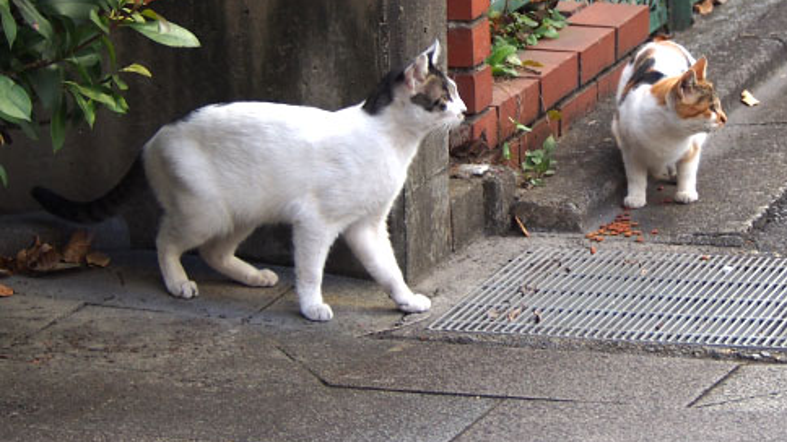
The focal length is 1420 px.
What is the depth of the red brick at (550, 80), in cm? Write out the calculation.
Edges: (546, 50), (546, 111)
Physical size ≈ 23.1 cm
Size in the image = 111 - 50 = 61 px
Distance from the camera = focal length × physical size / size in the image = 1420 × 23.1 / 61 = 537.7 cm
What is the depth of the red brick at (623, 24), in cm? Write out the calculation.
Edges: (568, 23), (650, 23)
Physical size ≈ 33.9 cm
Size in the image = 650 - 568 = 82 px
Distance from the camera = focal length × physical size / size in the image = 1420 × 33.9 / 82 = 587.0 cm
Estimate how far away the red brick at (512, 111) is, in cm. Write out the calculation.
Edges: (507, 79), (507, 140)
Physical size ≈ 21.6 cm
Size in the image = 140 - 79 = 61 px
Distance from the camera = focal length × physical size / size in the image = 1420 × 21.6 / 61 = 502.8 cm
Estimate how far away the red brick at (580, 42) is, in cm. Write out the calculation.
Edges: (532, 48), (615, 48)
Physical size ≈ 32.7 cm
Size in the image = 615 - 532 = 83 px
Distance from the camera = focal length × physical size / size in the image = 1420 × 32.7 / 83 = 559.4 cm
